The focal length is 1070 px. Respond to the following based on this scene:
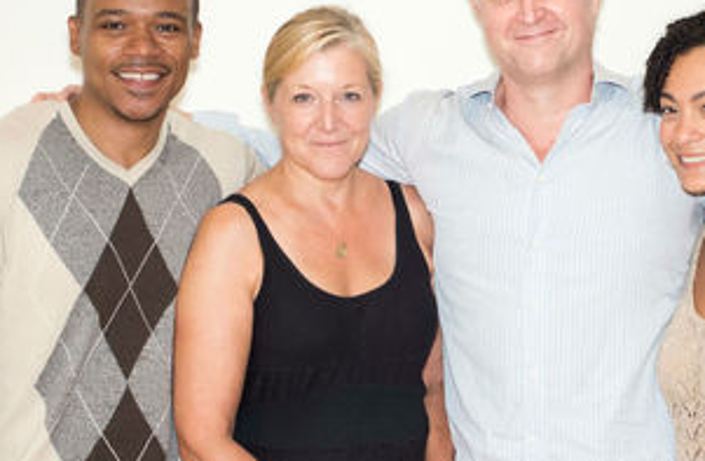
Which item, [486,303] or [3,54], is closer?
[486,303]

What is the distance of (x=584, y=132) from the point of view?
213 cm

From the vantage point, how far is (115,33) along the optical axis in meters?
2.15

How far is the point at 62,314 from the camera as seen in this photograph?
6.68ft

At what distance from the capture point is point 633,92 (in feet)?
7.18

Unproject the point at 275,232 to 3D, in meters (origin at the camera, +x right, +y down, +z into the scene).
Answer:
(-0.14, 0.00, 2.01)

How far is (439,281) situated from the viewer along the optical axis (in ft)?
7.21

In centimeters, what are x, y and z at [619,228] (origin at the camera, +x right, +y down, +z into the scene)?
(52, -1, 206)

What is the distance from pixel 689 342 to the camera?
194 cm

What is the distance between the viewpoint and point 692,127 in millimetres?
1934

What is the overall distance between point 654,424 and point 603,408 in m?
0.12

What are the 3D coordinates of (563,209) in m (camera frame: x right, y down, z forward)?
(0.41, -0.04, 2.07)

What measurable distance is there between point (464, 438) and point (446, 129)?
0.65m

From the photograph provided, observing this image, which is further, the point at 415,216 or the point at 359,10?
the point at 359,10

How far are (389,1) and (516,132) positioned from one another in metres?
0.90

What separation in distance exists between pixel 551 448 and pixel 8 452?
1.01m

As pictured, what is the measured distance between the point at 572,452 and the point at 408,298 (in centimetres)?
44

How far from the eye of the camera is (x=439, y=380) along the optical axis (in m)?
2.28

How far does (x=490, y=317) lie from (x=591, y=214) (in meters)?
0.28

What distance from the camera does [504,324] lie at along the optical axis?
2.07m
